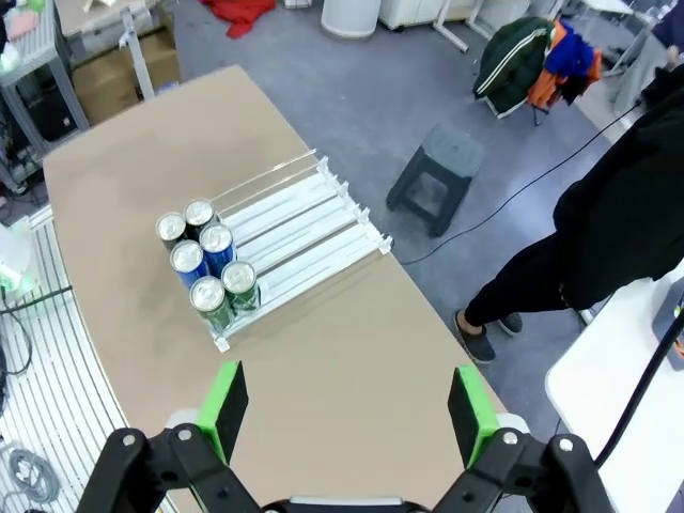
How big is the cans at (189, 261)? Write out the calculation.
Actual size: about 6.4 cm
Opposite edges: (177, 243), (200, 277)
Size in the image = sqrt((200 - 177)^2 + (277 - 243)^2) = 41 px
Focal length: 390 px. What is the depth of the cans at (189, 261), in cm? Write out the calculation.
Depth = focal length * actual size / size in the image = 390 * 6.4 / 41 = 60.9 cm
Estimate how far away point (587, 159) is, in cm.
231.6
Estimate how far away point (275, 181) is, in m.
0.800
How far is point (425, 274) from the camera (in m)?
1.775
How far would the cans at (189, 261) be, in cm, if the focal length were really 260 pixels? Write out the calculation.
Depth = focal length * actual size / size in the image = 260 * 6.4 / 41 = 40.6 cm
